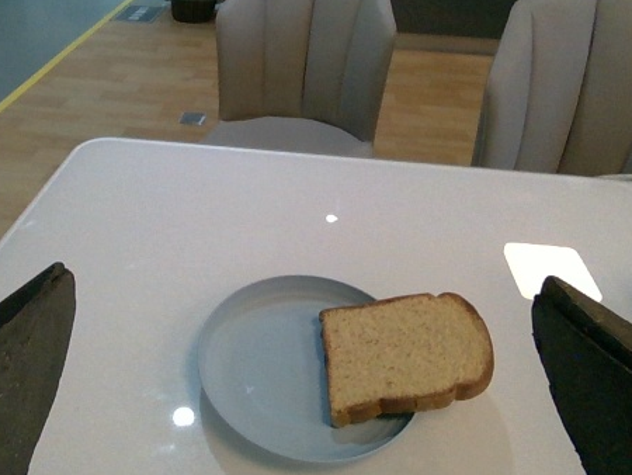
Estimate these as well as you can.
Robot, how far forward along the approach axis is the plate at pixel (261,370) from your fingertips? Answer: 10.6 inches.
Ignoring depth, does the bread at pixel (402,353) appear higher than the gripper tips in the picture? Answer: No.
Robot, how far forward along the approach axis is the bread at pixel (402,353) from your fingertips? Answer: 10.1 inches.
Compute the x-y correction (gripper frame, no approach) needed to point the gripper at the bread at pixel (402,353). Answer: Right by 4.8 inches and down by 12.0 inches.
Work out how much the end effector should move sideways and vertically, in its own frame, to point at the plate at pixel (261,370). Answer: Right by 0.1 inches and down by 13.3 inches.
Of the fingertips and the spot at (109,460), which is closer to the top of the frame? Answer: The fingertips.
